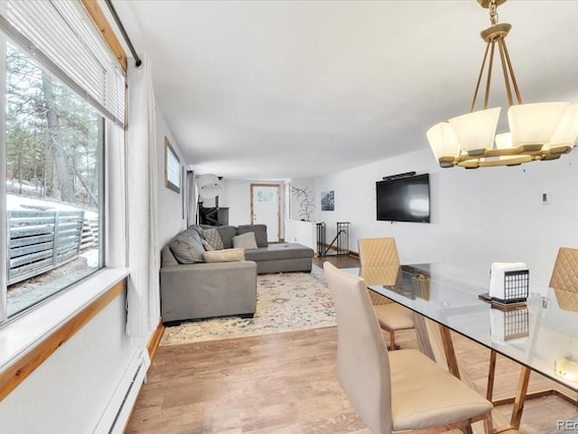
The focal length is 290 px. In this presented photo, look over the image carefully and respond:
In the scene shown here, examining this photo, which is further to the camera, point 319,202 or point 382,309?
point 319,202

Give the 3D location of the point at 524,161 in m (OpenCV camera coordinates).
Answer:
(1.28, -0.30, 1.53)

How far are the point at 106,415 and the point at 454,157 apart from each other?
2131 millimetres

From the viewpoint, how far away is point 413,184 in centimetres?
477

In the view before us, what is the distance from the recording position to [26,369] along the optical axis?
0.84 metres

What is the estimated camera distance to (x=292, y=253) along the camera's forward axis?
5.18 metres

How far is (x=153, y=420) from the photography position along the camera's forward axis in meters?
1.62

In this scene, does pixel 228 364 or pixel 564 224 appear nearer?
pixel 228 364

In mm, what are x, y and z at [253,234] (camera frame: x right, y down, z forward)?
(-680, 336, 5699)

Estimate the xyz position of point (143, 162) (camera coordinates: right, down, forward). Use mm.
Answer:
(-849, -322, 1745)

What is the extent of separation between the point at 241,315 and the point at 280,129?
2.17m

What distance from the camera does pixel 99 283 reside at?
4.79ft

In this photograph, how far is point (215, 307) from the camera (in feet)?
9.85

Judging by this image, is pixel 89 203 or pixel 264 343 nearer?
pixel 89 203

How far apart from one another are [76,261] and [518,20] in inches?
98.6

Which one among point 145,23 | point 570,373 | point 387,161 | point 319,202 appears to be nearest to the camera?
point 570,373

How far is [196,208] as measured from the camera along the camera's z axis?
21.1ft

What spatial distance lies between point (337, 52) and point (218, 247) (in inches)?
161

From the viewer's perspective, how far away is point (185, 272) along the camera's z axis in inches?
115

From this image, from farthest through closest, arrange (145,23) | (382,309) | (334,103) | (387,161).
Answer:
(387,161)
(334,103)
(382,309)
(145,23)

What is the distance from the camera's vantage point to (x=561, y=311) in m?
1.41

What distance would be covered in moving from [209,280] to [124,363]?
4.11 feet

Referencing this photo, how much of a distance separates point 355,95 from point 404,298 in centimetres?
166
